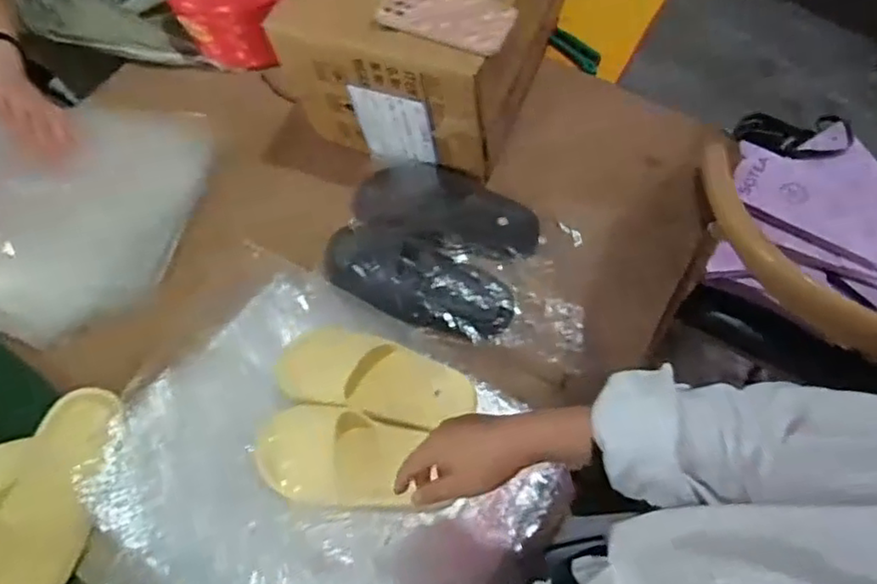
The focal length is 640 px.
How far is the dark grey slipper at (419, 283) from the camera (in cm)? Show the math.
Edges: (332, 236), (510, 325)
Actual size across the view ~ 26.3 cm
Apparent size = sqrt((510 - 332)**2 + (325 - 236)**2) = 199 px
Distance = focal length * actual size / apparent size = 640 * 26.3 / 199 = 84.6 cm
